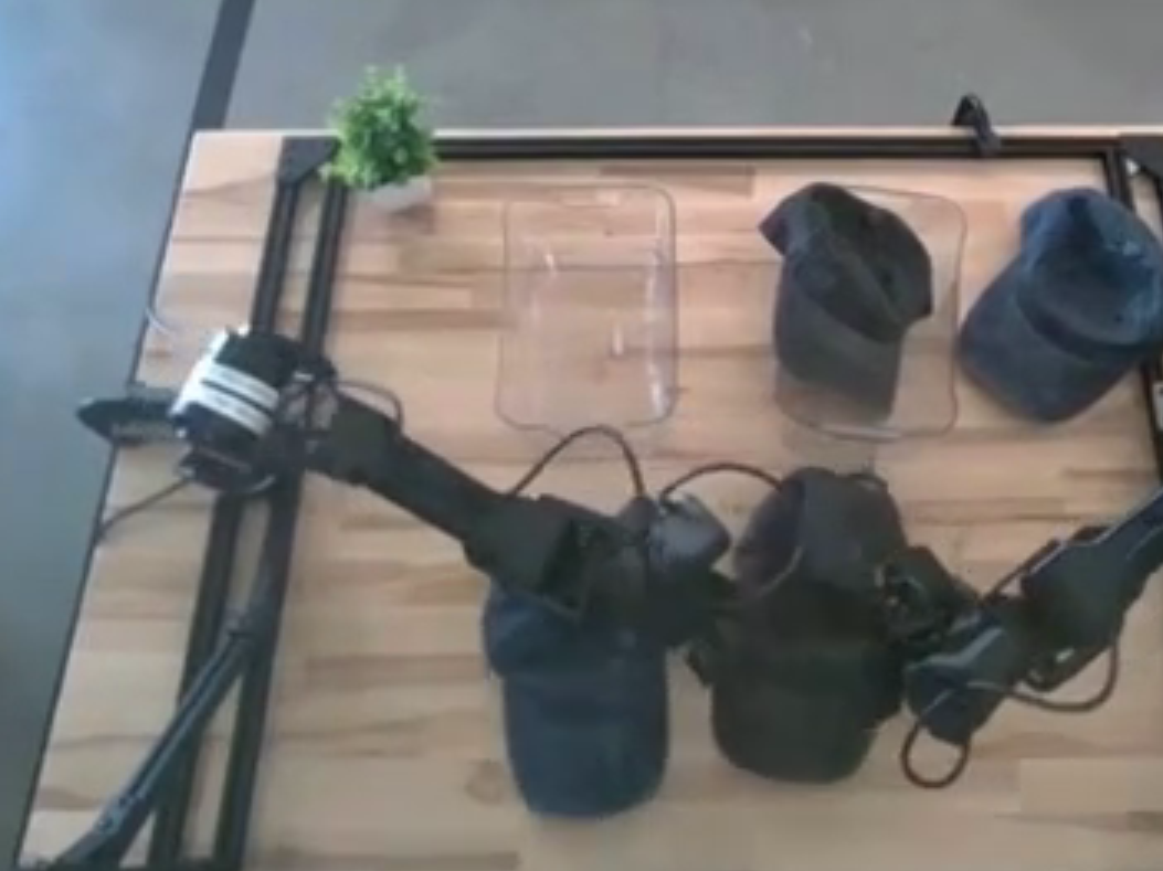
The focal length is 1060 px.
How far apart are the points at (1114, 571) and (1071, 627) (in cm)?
5.4
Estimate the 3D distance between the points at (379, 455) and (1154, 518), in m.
0.516
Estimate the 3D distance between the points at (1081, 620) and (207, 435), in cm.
60.3
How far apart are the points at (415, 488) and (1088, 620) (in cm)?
47.6
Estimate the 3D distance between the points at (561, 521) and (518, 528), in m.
0.038
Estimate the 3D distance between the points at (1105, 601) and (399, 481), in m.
0.491
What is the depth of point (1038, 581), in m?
0.758
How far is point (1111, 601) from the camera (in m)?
0.729
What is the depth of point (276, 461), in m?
0.674
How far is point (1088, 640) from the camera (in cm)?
74.1
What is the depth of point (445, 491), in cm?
73.5
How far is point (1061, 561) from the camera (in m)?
0.747
